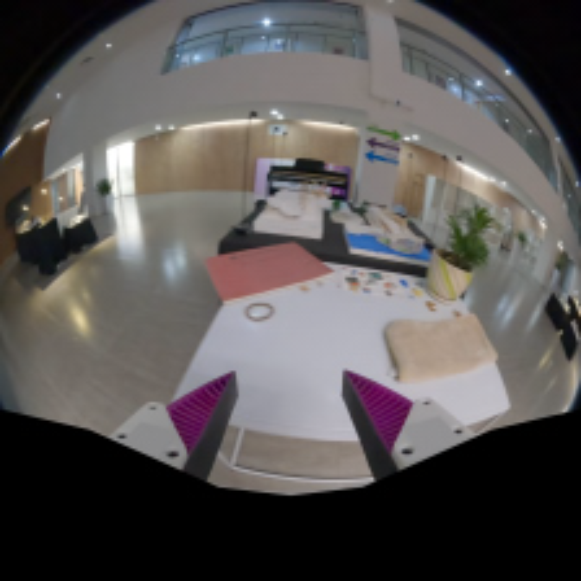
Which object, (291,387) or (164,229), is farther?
(164,229)

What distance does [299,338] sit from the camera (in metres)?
0.505

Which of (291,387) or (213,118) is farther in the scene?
(213,118)

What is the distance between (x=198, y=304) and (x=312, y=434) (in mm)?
1680

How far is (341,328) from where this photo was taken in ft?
1.786

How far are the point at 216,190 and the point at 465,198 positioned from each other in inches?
273.37

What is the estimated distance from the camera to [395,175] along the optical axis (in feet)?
10.052

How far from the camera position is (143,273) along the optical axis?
209.2 centimetres

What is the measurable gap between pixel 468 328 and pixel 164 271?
252.2cm

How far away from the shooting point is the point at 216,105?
306.8 centimetres

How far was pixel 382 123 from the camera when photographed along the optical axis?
8.594ft

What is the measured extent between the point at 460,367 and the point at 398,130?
12.254 feet

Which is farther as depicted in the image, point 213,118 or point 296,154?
point 296,154

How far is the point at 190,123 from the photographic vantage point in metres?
3.981

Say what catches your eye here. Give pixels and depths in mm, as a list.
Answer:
- beige folded towel [439, 346]: 469 mm
- white table [312, 351]: 477 mm
- potted plant [468, 239]: 541 mm
- wide shiny floor [118, 286]: 1862 mm
- pink cloth [268, 271]: 723 mm

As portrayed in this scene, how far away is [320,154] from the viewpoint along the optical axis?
15.820ft

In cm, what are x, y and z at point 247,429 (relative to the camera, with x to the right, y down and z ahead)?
(-7.2, 23.2, 32.1)

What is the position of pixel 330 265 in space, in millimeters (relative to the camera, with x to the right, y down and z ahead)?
(143, -85, 803)
